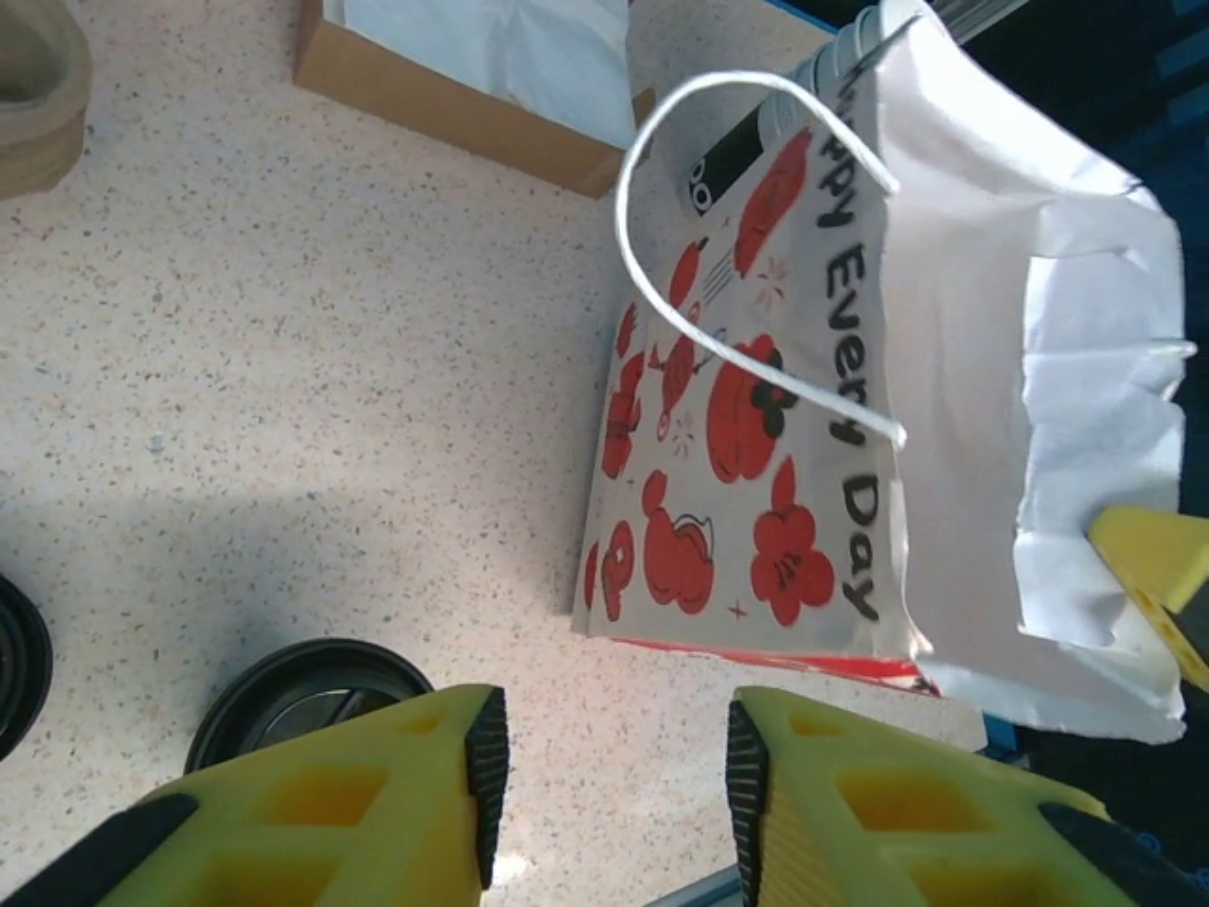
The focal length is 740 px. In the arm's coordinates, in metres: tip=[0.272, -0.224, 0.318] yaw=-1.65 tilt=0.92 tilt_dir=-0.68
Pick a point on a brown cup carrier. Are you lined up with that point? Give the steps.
Brown cup carrier: at (44, 48)
Spot straight below the gripper: (269, 665)
Gap right in the image ~ -0.096 m
Gap up in the image ~ 0.217 m
Image right, in the arm's axes = (cos(yaw), sin(yaw)) = (cos(-1.65), sin(-1.65)) = (-0.079, -0.997)
Image up, in the arm's axes = (-sin(yaw), cos(yaw)) = (0.997, -0.079)
Move = gap right * image right + gap up * image up = -0.096 * (-0.079, -0.997) + 0.217 * (0.997, -0.079) = (0.224, 0.079) m
Target = tip + move = (0.272, -0.224) + (0.224, 0.079) = (0.496, -0.145) m
Length of the move = sqrt(0.224**2 + 0.079**2) = 0.238 m
Lined up (within 0.02 m)? 0.238 >= 0.02, so no
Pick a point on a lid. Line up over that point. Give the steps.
Lid: at (312, 684)
Spot straight below the gripper: (269, 665)
Gap right in the image ~ 0.012 m
Gap up in the image ~ -0.006 m
Image right, in the arm's axes = (cos(yaw), sin(yaw)) = (cos(-1.65), sin(-1.65)) = (-0.079, -0.997)
Image up, in the arm's axes = (-sin(yaw), cos(yaw)) = (0.997, -0.079)
Move = gap right * image right + gap up * image up = 0.012 * (-0.079, -0.997) + (-0.006) * (0.997, -0.079) = (-0.007, -0.011) m
Target = tip + move = (0.272, -0.224) + (-0.007, -0.011) = (0.265, -0.235) m
Length of the move = sqrt((-0.007)**2 + (-0.011)**2) = 0.013 m
Lined up before moving (within 0.02 m)? 0.013 < 0.02, so yes
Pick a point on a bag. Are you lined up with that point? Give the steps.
Bag: at (979, 293)
Spot straight below the gripper: (269, 665)
Gap right in the image ~ 0.241 m
Gap up in the image ~ 0.156 m
Image right, in the arm's axes = (cos(yaw), sin(yaw)) = (cos(-1.65), sin(-1.65)) = (-0.079, -0.997)
Image up, in the arm's axes = (-sin(yaw), cos(yaw)) = (0.997, -0.079)
Move = gap right * image right + gap up * image up = 0.241 * (-0.079, -0.997) + 0.156 * (0.997, -0.079) = (0.136, -0.253) m
Target = tip + move = (0.272, -0.224) + (0.136, -0.253) = (0.408, -0.477) m
Length of the move = sqrt(0.136**2 + (-0.253)**2) = 0.287 m
Lined up (within 0.02 m)? 0.287 >= 0.02, so no
